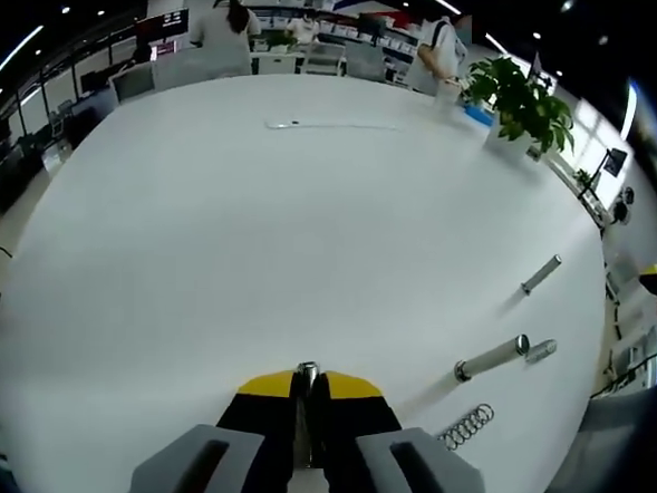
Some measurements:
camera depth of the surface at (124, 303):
12.0 centimetres
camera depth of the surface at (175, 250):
15.8 centimetres
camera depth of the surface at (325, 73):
223.3 centimetres
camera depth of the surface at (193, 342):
11.8 centimetres
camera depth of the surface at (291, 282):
15.8 centimetres
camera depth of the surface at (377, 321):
14.9 centimetres
